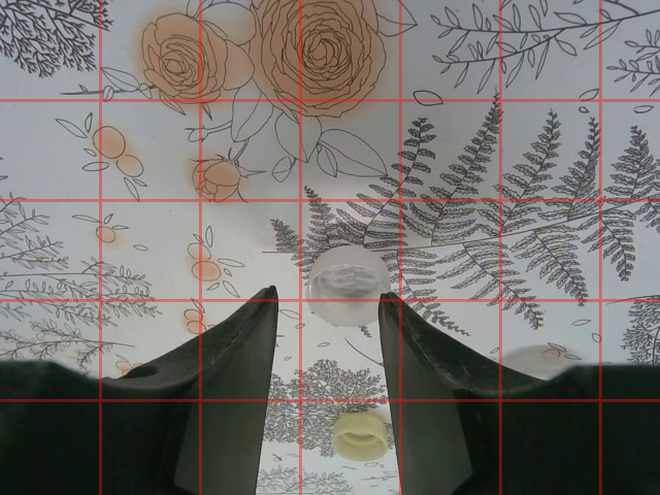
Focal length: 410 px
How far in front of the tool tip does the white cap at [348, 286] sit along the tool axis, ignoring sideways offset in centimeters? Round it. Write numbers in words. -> one centimetre
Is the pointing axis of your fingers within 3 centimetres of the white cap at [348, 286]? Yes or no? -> yes
